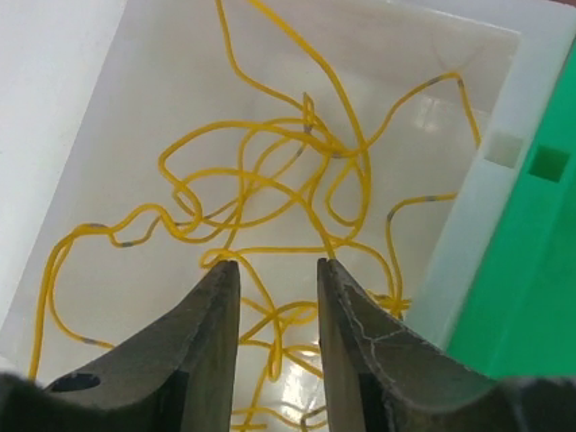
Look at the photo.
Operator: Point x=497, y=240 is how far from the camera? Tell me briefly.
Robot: Depth: 12.9 cm.
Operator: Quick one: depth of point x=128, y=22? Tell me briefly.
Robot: It's about 17.1 cm away.
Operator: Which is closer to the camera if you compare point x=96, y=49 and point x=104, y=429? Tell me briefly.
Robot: Point x=104, y=429, by the look of it.
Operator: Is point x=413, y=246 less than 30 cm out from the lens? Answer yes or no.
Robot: yes
